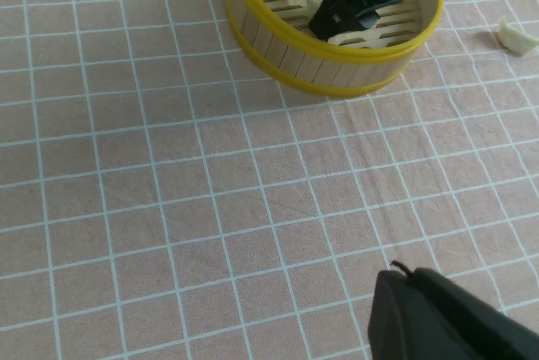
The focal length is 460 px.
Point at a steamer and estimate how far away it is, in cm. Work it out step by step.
Pixel: (331, 48)
Endpoints: (242, 48), (417, 48)
Size in the image = 417 - 242 = 175 px
True size ~ 17.8 cm
Depth = focal length * true size / size in the image = 460 * 17.8 / 175 = 46.8 cm
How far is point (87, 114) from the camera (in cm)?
45.1
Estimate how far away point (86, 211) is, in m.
0.41
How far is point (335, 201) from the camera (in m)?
0.46
